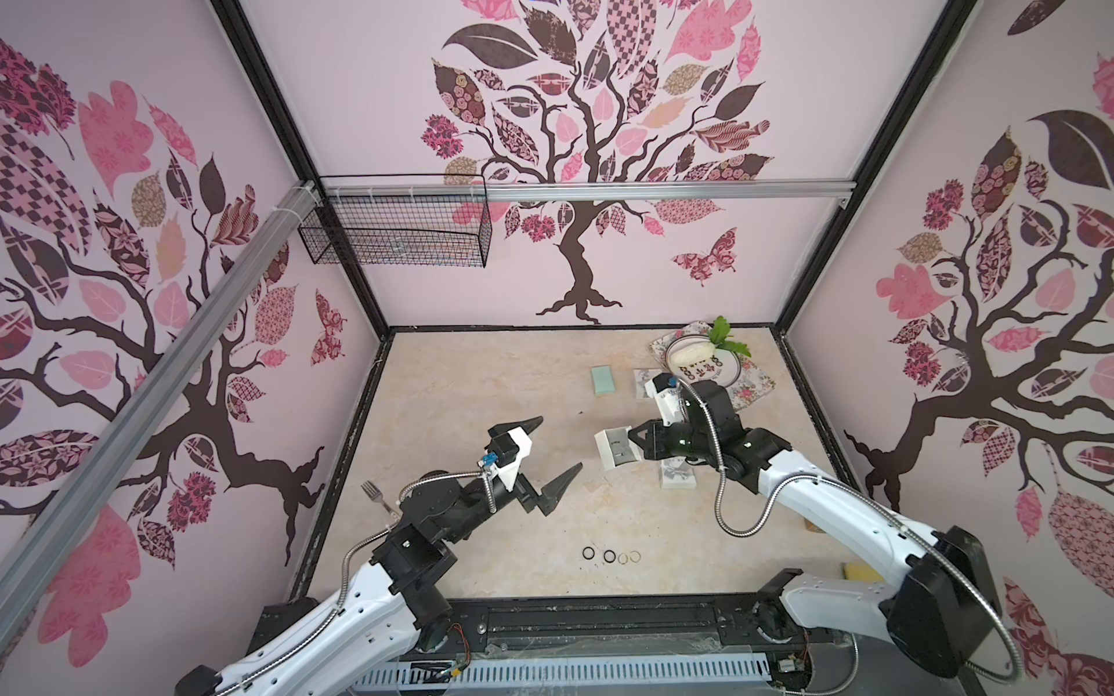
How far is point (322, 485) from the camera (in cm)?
96.9
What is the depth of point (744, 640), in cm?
73.2
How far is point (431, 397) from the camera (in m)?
1.087
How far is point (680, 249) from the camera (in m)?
1.091
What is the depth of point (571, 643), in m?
0.737
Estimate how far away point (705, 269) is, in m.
1.152
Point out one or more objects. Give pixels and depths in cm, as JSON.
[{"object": "mint green box lid", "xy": [603, 383], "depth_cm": 107.4}, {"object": "white toy radish", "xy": [718, 333], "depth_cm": 116.8}, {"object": "black corner frame post", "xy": [850, 211], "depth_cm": 96.7}, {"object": "black wire basket", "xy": [415, 220], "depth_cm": 96.9}, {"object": "black base rail", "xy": [695, 624], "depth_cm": 76.3}]
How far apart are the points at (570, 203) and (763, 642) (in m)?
0.967
